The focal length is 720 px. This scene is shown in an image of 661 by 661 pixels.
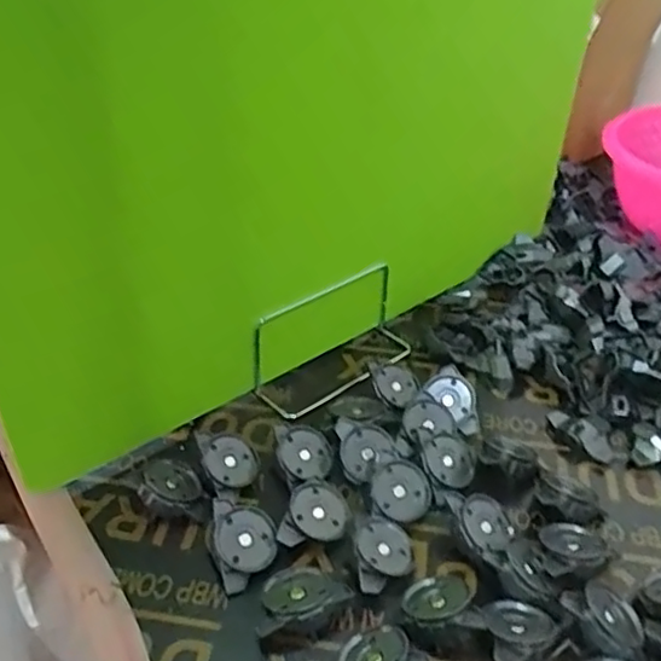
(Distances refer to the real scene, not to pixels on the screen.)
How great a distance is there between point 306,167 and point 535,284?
1.088 ft

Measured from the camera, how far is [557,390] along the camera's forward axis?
2.017 feet

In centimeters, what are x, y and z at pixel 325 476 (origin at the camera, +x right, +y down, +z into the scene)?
(-0.4, 10.8, 52.6)

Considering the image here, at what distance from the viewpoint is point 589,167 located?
93.0 cm

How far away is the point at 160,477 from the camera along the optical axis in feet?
1.62

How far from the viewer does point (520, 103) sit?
0.60 m

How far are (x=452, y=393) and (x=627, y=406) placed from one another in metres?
0.14

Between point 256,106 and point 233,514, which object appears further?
point 233,514

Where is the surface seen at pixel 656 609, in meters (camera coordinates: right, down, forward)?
(0.203, 0.174, 0.443)

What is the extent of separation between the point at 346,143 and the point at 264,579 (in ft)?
0.94

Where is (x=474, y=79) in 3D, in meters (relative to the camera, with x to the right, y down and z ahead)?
(0.107, -0.186, 0.534)

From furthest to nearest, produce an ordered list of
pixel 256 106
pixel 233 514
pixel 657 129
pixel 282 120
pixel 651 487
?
pixel 657 129 > pixel 651 487 > pixel 233 514 > pixel 282 120 > pixel 256 106

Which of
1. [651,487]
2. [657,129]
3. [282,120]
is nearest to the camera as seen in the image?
[282,120]

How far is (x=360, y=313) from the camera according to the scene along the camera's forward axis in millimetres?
644

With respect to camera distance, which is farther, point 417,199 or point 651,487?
point 417,199

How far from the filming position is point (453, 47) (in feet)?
1.60

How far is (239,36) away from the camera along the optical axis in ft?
0.90

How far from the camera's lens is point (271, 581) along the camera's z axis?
44.8cm

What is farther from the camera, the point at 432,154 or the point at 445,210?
the point at 445,210

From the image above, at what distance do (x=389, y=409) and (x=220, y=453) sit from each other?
0.14 metres

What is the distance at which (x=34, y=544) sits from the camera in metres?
0.64

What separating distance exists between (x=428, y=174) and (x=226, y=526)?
0.32 meters

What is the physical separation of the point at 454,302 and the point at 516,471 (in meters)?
0.20
